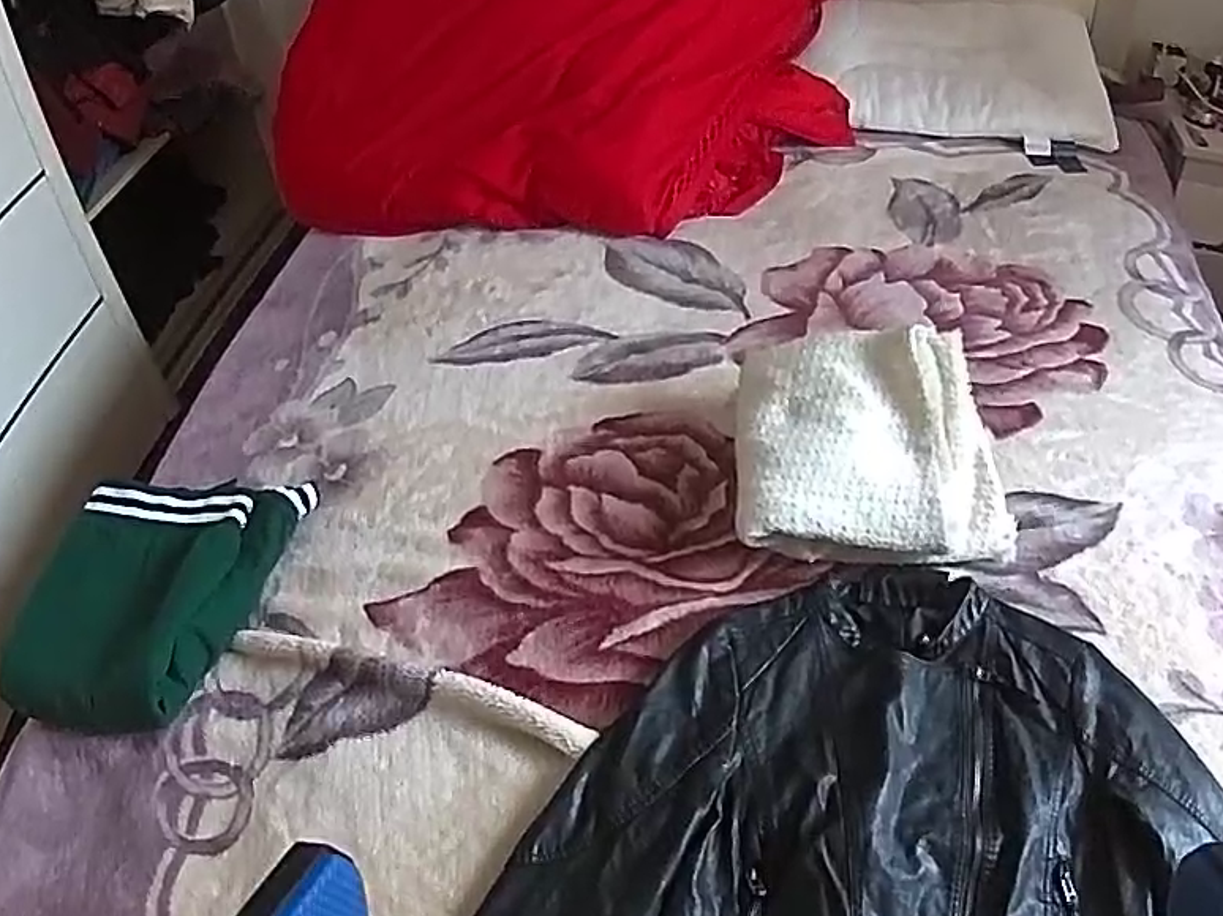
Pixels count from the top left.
In this shot, the vertical image direction of the folded white knit sweater at pixel (869,447) with respect to the white pillow at pixel (972,68) is down.
the depth move for the folded white knit sweater at pixel (869,447) to reach the white pillow at pixel (972,68), relative to the camera, is farther
